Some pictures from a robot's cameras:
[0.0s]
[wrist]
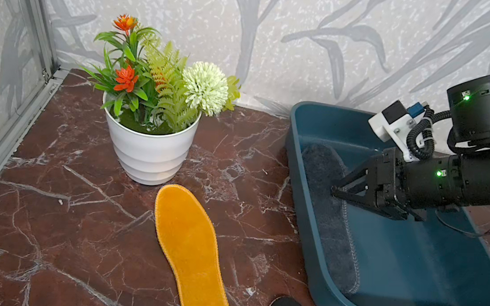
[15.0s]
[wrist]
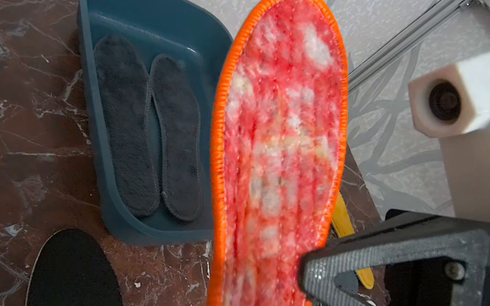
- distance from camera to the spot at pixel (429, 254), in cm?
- 13.7 cm.
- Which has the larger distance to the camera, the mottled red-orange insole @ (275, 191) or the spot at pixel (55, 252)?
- The spot at pixel (55, 252).
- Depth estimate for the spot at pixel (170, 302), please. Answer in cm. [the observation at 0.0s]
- 33.4 cm.
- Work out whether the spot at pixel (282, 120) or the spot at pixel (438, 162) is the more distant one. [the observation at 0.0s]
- The spot at pixel (282, 120).
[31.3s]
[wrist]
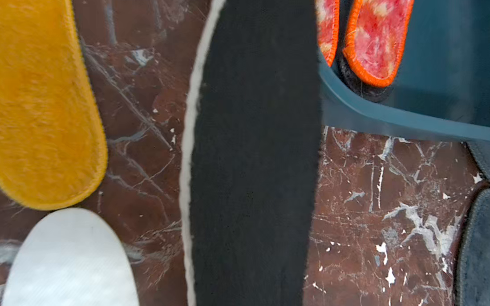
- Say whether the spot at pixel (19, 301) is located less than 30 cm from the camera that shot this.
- Yep.
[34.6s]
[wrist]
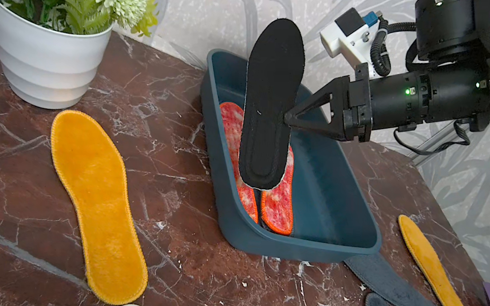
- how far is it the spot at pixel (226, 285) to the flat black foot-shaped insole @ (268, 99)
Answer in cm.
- 22.0 cm.
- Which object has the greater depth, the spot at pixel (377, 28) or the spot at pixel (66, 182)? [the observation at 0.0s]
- The spot at pixel (377, 28).
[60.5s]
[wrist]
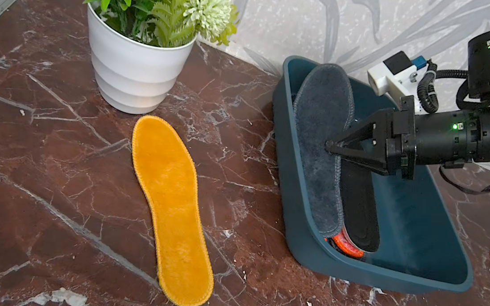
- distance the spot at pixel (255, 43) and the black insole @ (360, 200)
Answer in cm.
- 34.7 cm.
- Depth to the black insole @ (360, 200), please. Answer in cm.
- 45.8 cm.
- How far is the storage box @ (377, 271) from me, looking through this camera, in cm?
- 33.5 cm.
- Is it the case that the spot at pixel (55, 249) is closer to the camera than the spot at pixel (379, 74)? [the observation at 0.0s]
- Yep.
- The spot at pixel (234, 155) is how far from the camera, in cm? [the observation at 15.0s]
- 13.3 cm.
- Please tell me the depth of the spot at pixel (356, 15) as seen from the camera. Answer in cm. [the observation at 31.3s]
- 24.4 cm.
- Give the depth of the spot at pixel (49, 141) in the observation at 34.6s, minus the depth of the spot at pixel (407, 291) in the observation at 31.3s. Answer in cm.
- 6.0 cm.
